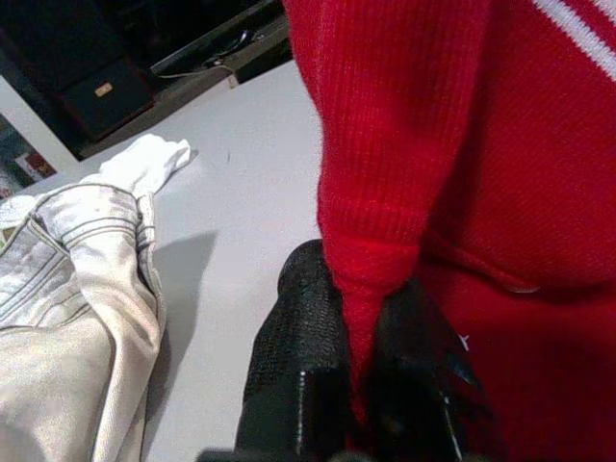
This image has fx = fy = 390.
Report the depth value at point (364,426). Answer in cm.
6.6 centimeters
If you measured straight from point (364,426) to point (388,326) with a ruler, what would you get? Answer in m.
0.019 meters
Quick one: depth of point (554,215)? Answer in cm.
8.0 centimeters
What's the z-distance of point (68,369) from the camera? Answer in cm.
20.2 centimeters
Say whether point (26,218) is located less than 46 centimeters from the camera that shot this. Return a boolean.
true
